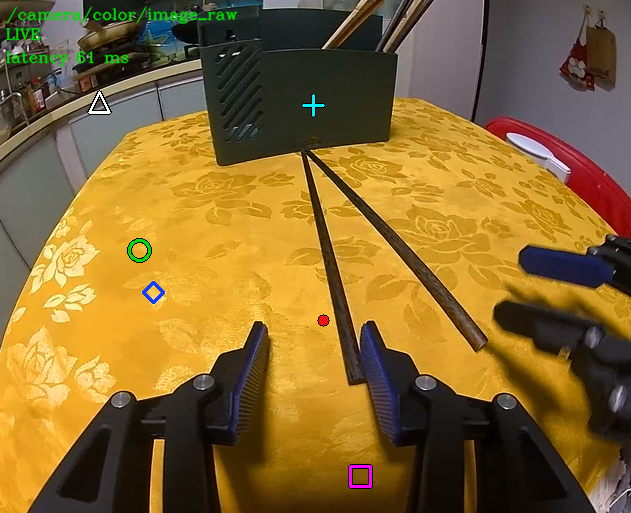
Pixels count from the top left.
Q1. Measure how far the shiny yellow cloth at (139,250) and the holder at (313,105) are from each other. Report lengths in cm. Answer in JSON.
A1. {"result_cm": 21.4}

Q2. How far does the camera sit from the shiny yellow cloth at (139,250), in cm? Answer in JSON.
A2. {"result_cm": 17.6}

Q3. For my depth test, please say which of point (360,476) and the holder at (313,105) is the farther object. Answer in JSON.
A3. {"result": "holder at (313,105)"}

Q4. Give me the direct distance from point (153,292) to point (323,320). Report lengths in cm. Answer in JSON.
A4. {"result_cm": 10.2}

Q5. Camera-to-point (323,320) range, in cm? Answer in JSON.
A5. {"result_cm": 13.7}

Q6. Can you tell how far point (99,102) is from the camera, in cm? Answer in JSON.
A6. {"result_cm": 63.0}

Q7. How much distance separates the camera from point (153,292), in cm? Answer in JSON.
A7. {"result_cm": 14.8}

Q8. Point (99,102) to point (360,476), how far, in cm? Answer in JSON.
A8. {"result_cm": 110.6}

